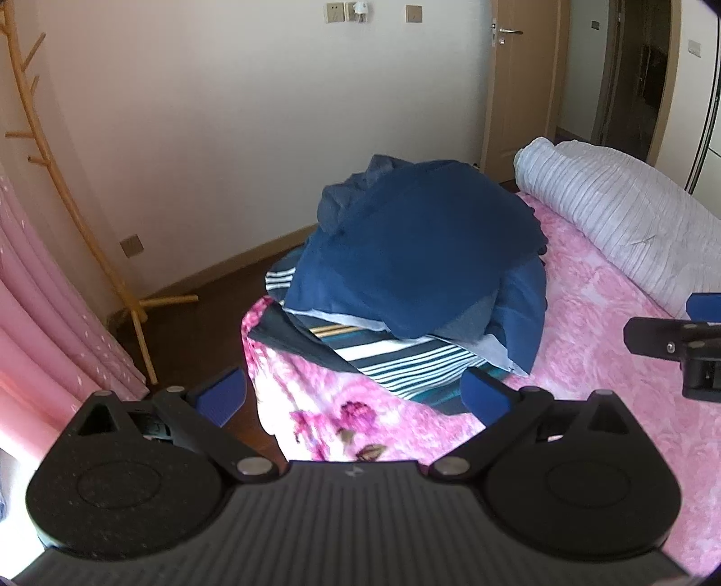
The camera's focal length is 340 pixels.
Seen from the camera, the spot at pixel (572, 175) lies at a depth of 0.730 metres.
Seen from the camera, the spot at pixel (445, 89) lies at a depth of 1.669 metres.
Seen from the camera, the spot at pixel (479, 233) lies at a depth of 0.477 metres.
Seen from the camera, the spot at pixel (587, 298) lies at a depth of 0.593 metres.
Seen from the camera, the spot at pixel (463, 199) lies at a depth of 0.497 metres.
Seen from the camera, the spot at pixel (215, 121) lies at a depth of 1.209 metres.
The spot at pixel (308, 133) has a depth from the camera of 1.480 metres.
